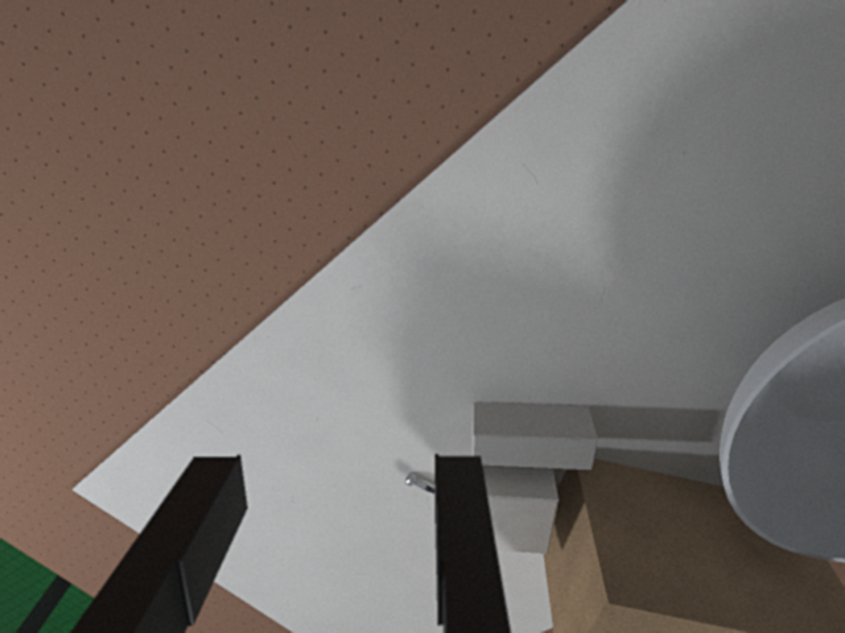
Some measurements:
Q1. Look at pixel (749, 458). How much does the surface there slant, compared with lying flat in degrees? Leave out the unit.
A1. 49

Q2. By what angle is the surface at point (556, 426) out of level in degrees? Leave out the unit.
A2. 90

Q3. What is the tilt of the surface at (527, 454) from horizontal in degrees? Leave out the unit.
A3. 0

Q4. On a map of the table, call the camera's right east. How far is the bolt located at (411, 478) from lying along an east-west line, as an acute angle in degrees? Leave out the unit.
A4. 34

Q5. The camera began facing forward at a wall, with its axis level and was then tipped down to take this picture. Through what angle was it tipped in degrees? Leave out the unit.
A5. 60

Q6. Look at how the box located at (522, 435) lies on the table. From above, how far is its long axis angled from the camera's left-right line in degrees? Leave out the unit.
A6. 1

